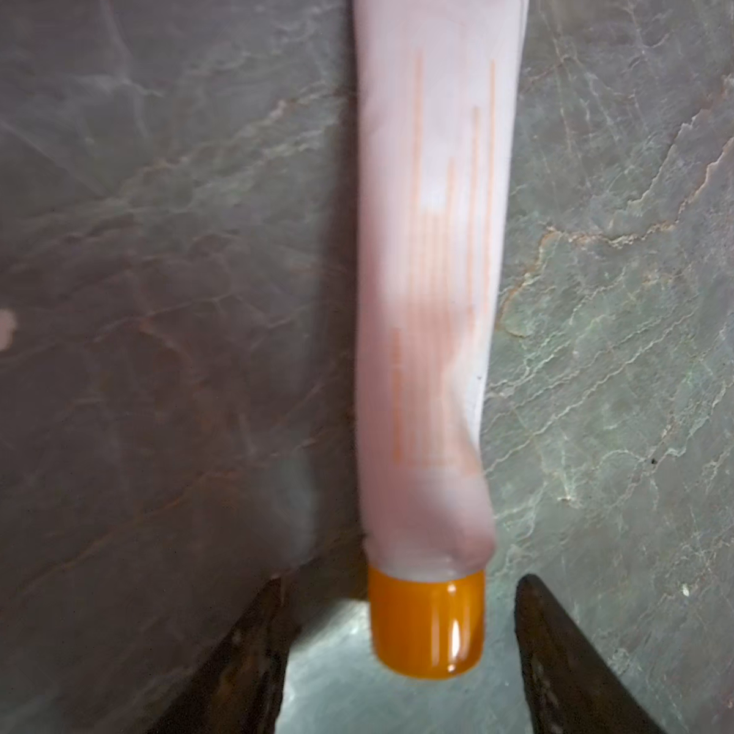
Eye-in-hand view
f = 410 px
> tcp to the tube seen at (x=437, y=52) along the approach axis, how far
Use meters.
It's 0.055 m.
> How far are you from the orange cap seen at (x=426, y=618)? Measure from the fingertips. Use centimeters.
1.0 cm from the fingertips.
